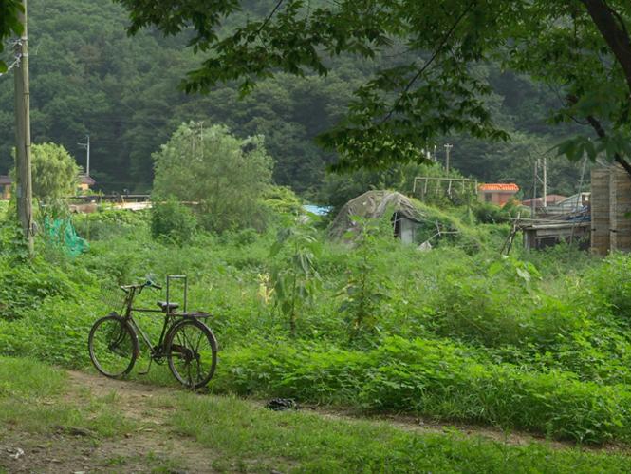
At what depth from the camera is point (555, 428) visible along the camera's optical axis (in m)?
8.03

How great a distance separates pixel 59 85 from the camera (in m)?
58.1

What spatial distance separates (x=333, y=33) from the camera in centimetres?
733

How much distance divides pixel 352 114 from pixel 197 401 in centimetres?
332

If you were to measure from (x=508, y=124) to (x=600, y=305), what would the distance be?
38089 millimetres

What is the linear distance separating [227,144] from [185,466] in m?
31.6

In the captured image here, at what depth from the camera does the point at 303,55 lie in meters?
7.13

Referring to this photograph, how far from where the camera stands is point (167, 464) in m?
6.41

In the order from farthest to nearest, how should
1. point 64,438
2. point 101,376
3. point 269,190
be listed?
point 269,190, point 101,376, point 64,438

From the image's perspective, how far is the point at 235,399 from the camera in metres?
9.10

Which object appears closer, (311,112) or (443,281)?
(443,281)

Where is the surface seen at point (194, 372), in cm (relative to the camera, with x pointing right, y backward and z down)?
(-131, -997, 147)

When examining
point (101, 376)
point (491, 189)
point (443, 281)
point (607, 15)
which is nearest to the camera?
point (607, 15)

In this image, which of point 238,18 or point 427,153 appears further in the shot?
point 238,18

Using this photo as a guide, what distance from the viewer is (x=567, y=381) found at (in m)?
8.72

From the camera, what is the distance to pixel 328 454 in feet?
22.0

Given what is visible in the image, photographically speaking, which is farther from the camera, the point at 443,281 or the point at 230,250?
the point at 230,250

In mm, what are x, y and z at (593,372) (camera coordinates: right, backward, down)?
(2855, -9638, 1395)

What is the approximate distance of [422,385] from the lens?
893cm

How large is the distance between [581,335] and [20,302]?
28.0 ft

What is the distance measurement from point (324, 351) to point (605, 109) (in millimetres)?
7009

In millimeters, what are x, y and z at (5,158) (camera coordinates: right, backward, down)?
(-20124, -59195, -5111)

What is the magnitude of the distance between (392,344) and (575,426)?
250 cm
